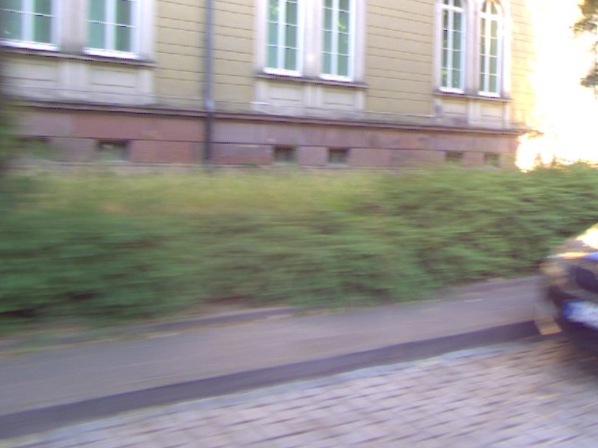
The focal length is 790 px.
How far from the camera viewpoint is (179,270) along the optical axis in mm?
5458

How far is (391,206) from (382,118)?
49.7 feet

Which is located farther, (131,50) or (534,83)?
(534,83)

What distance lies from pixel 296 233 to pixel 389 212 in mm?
1474

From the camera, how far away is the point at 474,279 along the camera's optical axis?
7118mm

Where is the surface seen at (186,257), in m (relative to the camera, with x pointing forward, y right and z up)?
(5.77, -0.78, -0.22)

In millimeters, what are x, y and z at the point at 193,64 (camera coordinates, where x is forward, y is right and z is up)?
(19396, -2504, 3740)

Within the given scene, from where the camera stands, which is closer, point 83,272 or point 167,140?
point 83,272

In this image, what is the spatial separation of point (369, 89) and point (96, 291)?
58.0 ft

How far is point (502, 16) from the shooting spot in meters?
25.4

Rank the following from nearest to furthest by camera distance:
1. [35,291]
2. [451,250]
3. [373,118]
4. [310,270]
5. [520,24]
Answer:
[35,291] → [310,270] → [451,250] → [373,118] → [520,24]

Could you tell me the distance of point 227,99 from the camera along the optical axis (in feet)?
65.4

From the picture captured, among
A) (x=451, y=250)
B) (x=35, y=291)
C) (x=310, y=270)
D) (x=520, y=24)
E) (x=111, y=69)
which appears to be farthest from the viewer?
(x=520, y=24)

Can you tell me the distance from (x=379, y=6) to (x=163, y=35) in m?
6.66

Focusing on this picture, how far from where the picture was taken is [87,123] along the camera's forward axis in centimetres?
1809

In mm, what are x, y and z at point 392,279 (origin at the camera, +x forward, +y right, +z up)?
(6434, 773, -435)

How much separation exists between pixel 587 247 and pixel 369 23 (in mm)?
17879

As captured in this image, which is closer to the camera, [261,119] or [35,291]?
[35,291]

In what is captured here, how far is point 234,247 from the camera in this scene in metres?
6.49

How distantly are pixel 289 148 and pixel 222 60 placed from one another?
2887 mm

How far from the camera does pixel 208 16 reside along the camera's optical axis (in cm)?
1934

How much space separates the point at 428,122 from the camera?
23372 mm

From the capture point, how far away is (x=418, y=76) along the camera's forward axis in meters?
23.3
